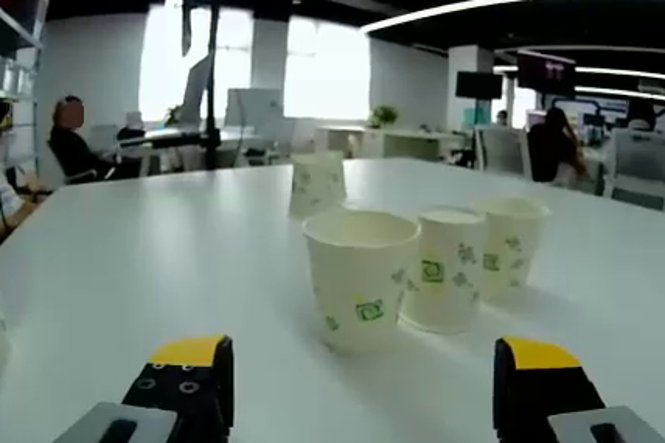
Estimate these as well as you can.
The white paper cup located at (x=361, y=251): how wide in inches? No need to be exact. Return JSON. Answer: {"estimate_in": 2}
